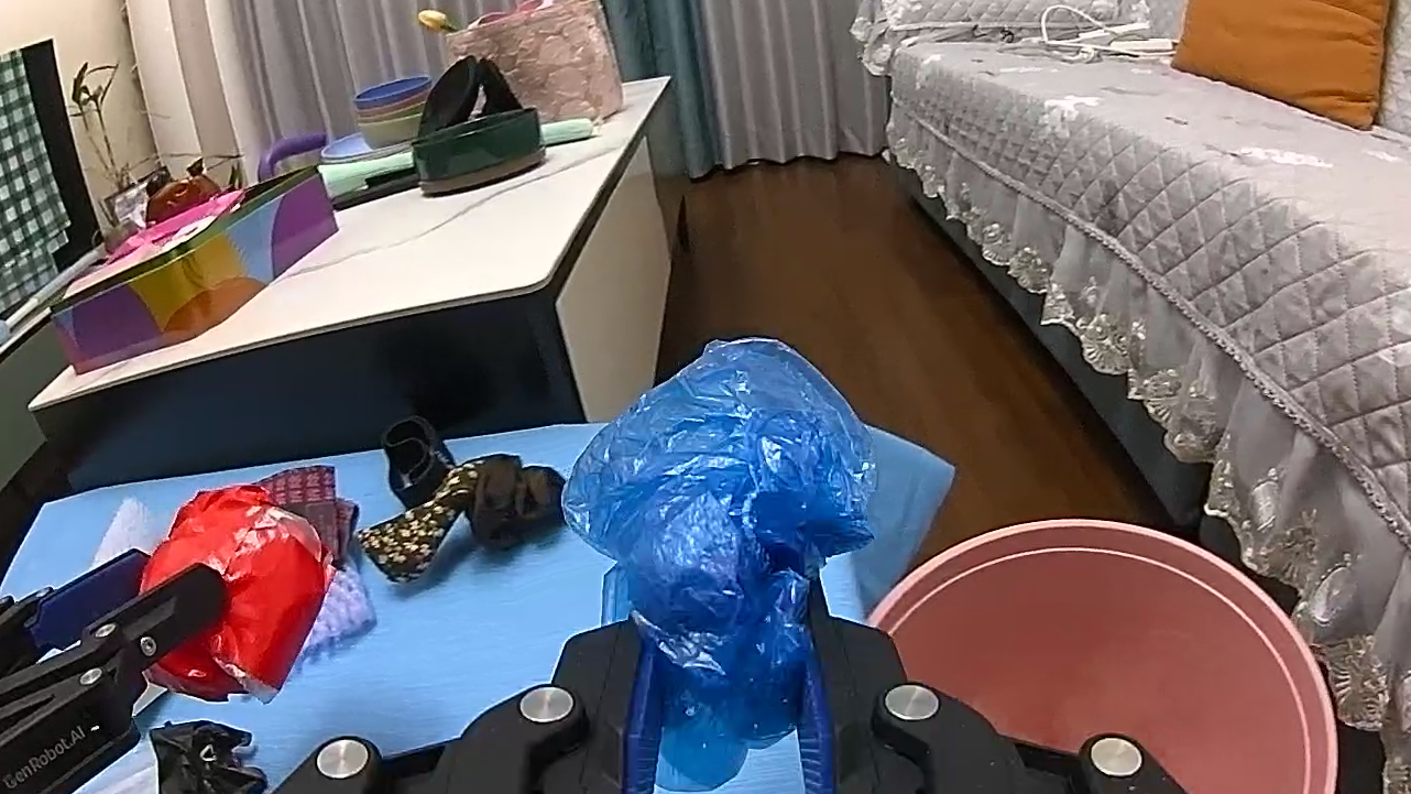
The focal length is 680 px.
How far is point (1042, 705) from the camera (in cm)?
37.9
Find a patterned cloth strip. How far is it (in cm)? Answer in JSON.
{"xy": [417, 536], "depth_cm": 30.9}
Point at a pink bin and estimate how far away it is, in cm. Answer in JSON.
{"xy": [1123, 671], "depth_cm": 34.3}
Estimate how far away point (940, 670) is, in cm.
35.1
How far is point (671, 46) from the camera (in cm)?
186.2
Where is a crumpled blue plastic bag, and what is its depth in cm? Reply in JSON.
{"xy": [726, 507], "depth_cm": 9.7}
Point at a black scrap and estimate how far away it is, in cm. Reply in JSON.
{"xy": [198, 775], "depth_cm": 19.3}
